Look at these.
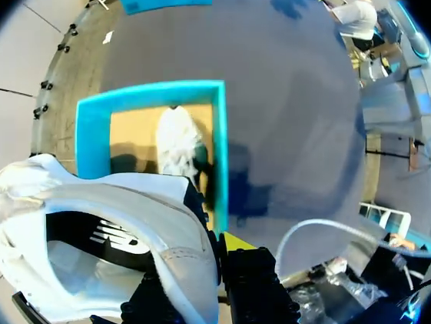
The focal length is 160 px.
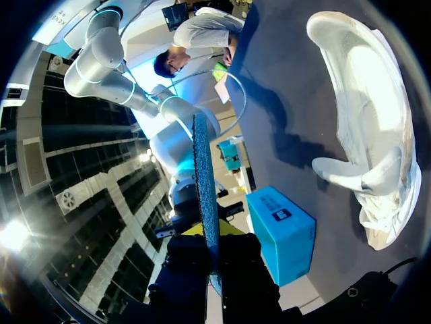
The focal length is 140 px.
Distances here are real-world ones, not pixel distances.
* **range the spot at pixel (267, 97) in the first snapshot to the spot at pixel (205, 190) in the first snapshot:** 30.3 cm.
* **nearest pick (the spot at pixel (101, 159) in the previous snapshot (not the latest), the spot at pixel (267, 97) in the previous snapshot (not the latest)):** The spot at pixel (101, 159) in the previous snapshot (not the latest).
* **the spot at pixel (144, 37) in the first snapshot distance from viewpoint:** 35.7 cm.
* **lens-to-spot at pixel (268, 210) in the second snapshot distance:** 47.4 cm.
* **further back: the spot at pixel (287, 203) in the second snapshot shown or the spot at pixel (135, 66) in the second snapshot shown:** The spot at pixel (135, 66) in the second snapshot shown.
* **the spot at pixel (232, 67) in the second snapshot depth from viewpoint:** 59.7 cm.
